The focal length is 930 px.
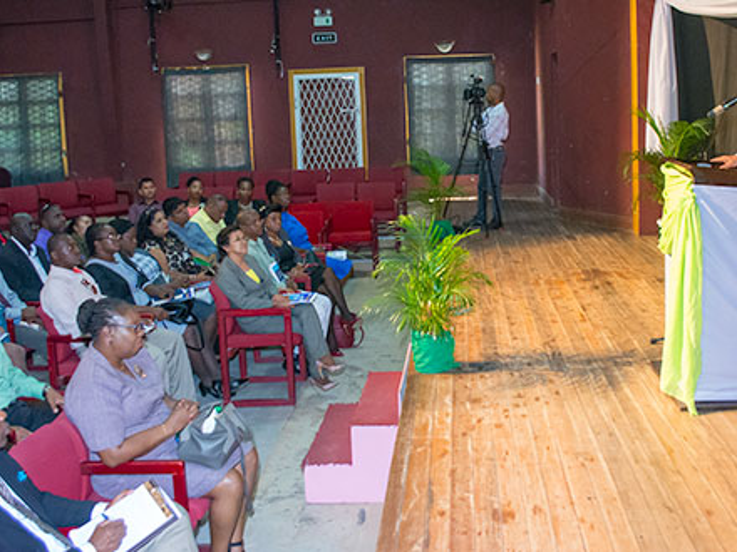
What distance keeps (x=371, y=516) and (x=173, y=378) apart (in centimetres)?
130

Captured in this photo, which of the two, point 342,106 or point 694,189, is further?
point 342,106

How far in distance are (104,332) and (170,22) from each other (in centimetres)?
1358

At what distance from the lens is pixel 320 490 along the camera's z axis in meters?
4.29

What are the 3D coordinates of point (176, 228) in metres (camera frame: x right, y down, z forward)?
(-1.58, -0.39, 7.73)

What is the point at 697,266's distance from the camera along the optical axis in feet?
12.2

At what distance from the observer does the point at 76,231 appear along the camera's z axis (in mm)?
7178

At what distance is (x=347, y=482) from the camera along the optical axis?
4268 millimetres

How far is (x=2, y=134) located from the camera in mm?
16776

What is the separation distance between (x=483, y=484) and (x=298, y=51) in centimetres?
1353

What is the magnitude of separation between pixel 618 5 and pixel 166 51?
894cm

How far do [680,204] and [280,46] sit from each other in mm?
13103

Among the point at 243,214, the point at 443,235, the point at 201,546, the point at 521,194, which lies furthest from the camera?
the point at 521,194

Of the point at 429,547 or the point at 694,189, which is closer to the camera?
the point at 429,547

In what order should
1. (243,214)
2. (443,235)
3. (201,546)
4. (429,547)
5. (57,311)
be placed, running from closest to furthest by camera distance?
(429,547), (201,546), (57,311), (243,214), (443,235)

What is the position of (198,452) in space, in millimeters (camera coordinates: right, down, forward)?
(-635, 660, 3502)

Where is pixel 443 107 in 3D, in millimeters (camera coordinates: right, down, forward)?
(1280, -2889, 16011)

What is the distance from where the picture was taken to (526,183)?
52.7ft

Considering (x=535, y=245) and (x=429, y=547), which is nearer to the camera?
(x=429, y=547)

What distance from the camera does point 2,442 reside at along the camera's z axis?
8.87 ft

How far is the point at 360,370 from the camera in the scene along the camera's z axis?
641cm

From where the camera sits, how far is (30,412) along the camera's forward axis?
4274mm

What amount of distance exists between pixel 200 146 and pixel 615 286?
10956 mm
